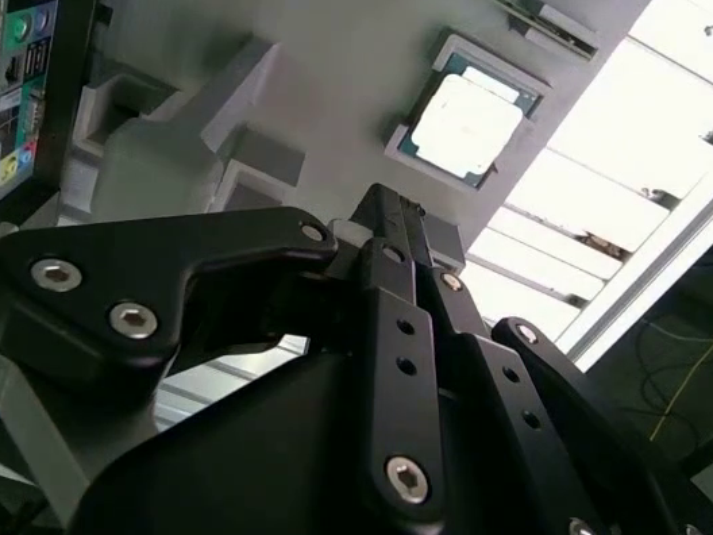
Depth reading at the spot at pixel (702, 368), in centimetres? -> 145.5 centimeters
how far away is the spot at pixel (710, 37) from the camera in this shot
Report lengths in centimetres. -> 24.8 centimeters
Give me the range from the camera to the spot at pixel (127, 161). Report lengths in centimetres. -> 13.4 centimeters
